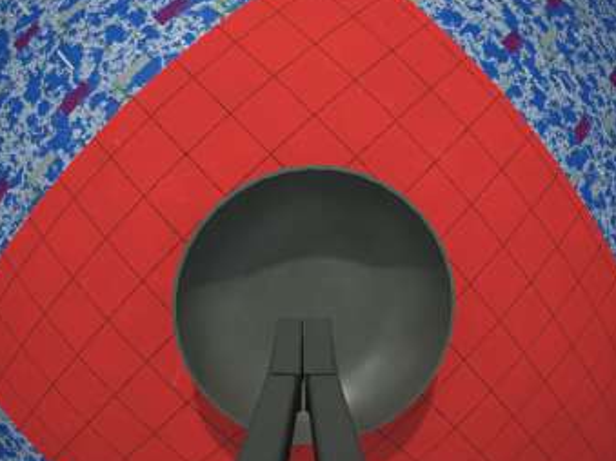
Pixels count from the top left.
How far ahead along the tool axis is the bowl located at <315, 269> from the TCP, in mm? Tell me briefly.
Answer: Looks like 124 millimetres.
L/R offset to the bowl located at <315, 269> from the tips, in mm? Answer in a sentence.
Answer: It's 6 millimetres to the right.
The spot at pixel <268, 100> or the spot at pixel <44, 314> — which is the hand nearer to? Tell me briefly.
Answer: closer: the spot at pixel <268, 100>
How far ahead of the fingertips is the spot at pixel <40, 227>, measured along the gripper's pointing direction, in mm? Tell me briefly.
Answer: 125 millimetres.
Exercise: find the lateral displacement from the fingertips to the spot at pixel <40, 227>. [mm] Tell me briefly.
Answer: Probably 220 millimetres to the left.
